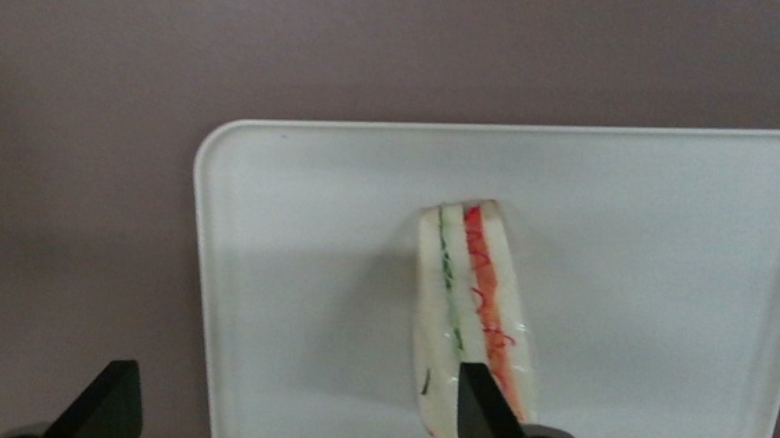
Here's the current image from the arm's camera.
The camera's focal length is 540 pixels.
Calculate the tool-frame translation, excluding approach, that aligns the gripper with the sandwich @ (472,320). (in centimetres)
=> 8.1 centimetres to the right; 3.4 centimetres down
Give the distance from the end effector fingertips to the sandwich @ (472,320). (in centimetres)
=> About 14.6 centimetres
